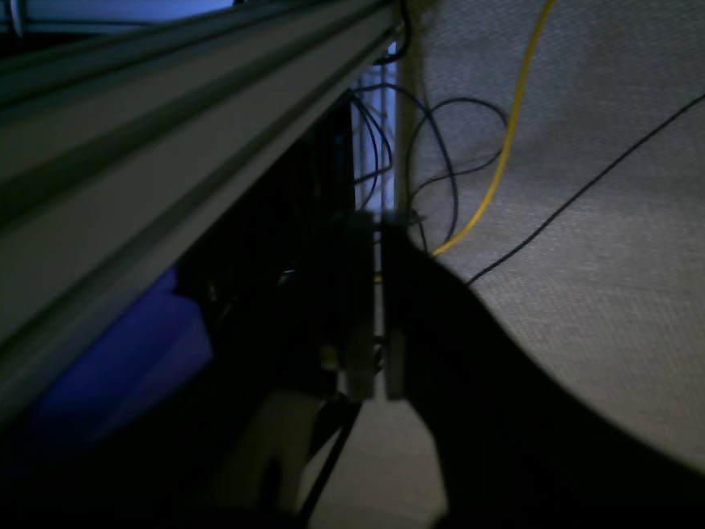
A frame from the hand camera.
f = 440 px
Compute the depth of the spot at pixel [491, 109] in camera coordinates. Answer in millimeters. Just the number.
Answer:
635
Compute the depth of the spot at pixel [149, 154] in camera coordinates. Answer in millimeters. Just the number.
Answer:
153
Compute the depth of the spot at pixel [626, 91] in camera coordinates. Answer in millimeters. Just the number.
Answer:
583
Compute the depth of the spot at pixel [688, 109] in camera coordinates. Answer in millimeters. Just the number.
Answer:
578
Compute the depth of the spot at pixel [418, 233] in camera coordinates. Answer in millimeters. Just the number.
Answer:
781
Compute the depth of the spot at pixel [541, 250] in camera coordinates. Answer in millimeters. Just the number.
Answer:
748
